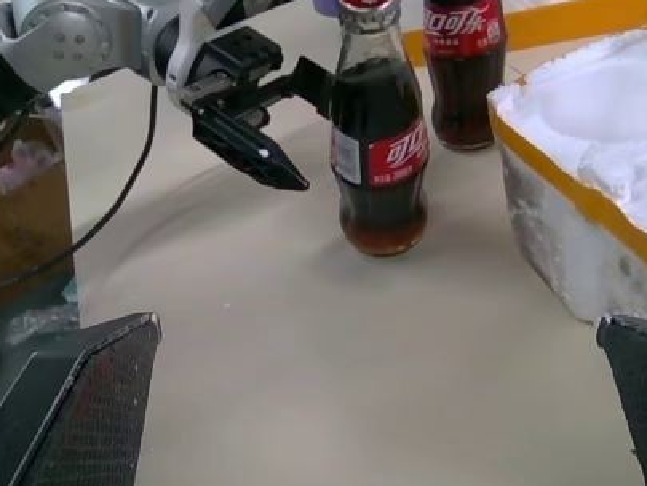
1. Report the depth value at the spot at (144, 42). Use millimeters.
~395 millimeters.
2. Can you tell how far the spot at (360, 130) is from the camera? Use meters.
~0.350 meters.
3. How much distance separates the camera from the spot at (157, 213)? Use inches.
~19.8 inches.
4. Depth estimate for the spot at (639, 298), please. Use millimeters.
~264 millimeters.
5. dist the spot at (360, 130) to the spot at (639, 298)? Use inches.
~6.4 inches.
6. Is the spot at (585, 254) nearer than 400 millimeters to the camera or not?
Yes.
